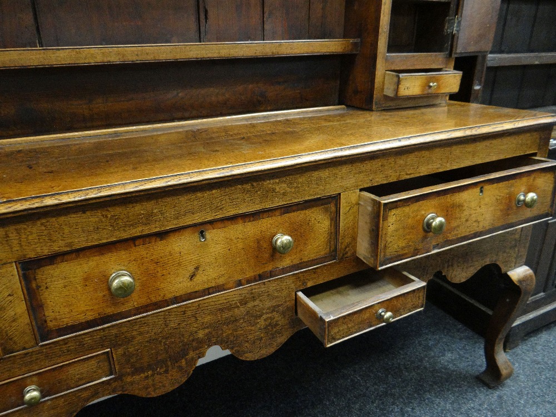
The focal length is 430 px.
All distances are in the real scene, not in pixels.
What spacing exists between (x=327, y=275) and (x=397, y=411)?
603mm

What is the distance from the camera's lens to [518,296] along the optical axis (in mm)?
1135

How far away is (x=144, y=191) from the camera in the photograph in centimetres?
60

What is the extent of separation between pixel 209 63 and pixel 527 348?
135 cm

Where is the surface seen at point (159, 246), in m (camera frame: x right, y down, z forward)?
(-0.18, 0.06, 0.64)

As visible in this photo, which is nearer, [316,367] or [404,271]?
[404,271]

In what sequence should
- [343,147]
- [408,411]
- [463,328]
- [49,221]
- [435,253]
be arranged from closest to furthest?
[49,221] < [343,147] < [435,253] < [408,411] < [463,328]

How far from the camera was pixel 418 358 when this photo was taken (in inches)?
54.5

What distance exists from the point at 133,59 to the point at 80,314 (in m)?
0.54

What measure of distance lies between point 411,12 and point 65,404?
1246 millimetres

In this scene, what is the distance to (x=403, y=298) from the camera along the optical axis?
0.82 m

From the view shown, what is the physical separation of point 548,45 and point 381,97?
99cm

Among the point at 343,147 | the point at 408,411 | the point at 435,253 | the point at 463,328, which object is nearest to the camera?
the point at 343,147

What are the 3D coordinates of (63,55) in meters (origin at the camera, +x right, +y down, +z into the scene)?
(-0.42, -0.30, 0.83)

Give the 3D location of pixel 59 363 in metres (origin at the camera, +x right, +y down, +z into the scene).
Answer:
(-0.32, 0.23, 0.62)

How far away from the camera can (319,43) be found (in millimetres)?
1056

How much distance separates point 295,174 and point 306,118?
0.40 m

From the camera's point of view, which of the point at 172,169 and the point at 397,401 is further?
the point at 397,401

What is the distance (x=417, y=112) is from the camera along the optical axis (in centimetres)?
110

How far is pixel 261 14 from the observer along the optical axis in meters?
1.07

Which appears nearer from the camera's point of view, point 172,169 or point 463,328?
point 172,169

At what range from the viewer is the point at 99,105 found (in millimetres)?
959

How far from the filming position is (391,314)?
2.66 ft
